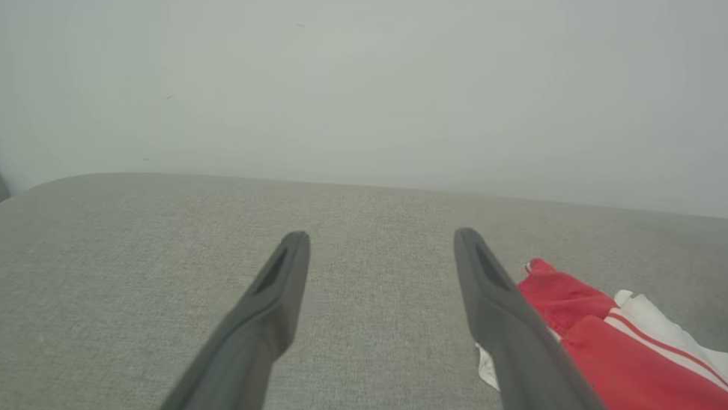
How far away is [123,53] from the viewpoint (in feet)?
1.851

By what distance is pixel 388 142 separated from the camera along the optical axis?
0.607 m

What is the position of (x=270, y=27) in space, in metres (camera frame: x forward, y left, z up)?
(0.535, 0.131, 0.252)

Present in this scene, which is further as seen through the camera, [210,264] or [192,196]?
[192,196]

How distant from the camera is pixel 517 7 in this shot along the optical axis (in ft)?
1.650

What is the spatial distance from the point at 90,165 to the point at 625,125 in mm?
912

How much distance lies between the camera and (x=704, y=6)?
483 mm

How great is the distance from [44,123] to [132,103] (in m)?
0.164

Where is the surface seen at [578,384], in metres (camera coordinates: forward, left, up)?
(0.057, -0.036, -0.030)

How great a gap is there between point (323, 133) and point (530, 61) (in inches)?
13.34

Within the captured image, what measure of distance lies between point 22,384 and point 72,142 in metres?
0.560

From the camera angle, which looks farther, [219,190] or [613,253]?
[219,190]

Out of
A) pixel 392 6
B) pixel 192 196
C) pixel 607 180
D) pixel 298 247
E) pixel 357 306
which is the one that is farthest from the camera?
pixel 607 180

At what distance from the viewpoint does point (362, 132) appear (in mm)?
602

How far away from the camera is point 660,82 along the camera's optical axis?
0.538m

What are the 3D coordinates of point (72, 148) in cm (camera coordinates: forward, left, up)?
(64.7, 48.9, 9.4)

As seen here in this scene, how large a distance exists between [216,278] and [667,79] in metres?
0.693

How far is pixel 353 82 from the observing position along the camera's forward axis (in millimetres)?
564

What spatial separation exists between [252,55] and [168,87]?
0.144m

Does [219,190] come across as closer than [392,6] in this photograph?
Yes

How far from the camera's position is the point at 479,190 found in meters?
0.641

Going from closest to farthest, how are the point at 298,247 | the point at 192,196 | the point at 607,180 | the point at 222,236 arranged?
the point at 298,247 < the point at 222,236 < the point at 192,196 < the point at 607,180

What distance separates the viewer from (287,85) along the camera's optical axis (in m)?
0.573
